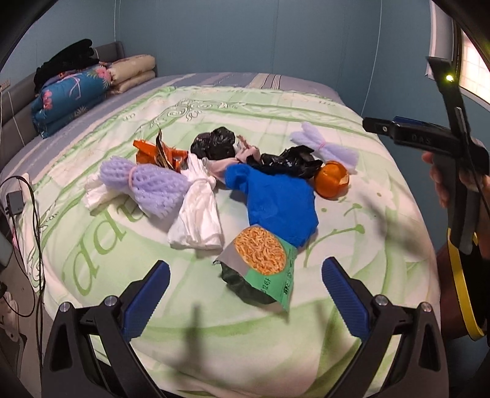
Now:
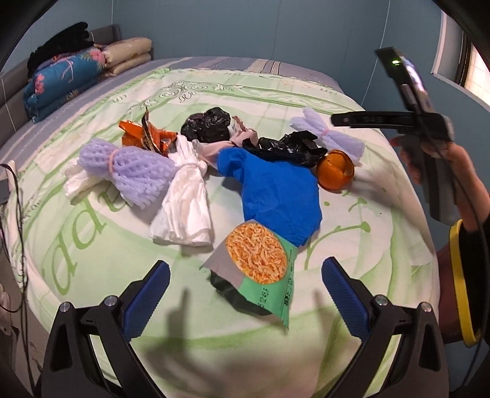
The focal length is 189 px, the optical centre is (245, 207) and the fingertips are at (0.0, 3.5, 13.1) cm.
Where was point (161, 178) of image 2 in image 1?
[177, 191]
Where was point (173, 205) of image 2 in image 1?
[189, 214]
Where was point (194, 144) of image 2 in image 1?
[204, 162]
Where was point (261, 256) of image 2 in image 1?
[263, 253]
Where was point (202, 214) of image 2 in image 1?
[214, 221]
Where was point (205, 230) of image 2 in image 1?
[216, 235]
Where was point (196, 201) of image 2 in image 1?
[207, 211]
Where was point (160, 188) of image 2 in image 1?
[176, 200]
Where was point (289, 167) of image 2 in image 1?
[288, 179]
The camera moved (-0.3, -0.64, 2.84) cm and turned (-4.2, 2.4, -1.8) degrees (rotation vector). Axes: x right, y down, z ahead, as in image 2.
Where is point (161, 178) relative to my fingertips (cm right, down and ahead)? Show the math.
In image 1: (177, 191)
Lens distortion: small
Without the rotation = (177, 191) rotated by (4.2, -2.4, 1.8) degrees = (168, 174)
Shift in x = 168 - 161 = 7 px, too small to triangulate
Depth ≈ 16.9 cm
Right of the camera ≈ -8.1 cm
Down from the camera ≈ -2.9 cm
Offset = (right, down, depth) - fingertips = (-8.1, -2.9, 16.9) - (0.0, 3.5, 13.1) = (-8.1, -6.4, 3.8) cm
Is that point where the fingertips would close? no
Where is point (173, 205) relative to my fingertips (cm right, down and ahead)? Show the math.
In image 1: (189, 214)
Lens distortion: small
Without the rotation = (189, 214) rotated by (4.2, -2.4, 1.8) degrees = (180, 198)
Shift in x = 180 - 173 = 7 px, too small to triangulate
Depth ≈ 14.7 cm
Right of the camera ≈ -5.9 cm
Down from the camera ≈ -0.2 cm
Offset = (right, down, depth) - fingertips = (-5.9, -0.2, 14.7) - (0.0, 3.5, 13.1) = (-5.9, -3.7, 1.6) cm
Is that point where the fingertips would close? no
